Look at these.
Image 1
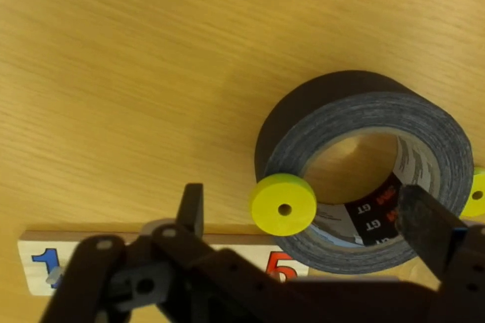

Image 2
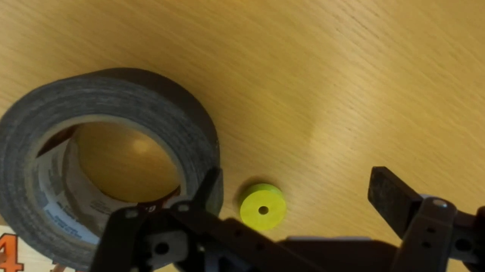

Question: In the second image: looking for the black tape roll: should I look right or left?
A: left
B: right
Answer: A

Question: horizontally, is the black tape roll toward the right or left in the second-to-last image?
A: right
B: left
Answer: A

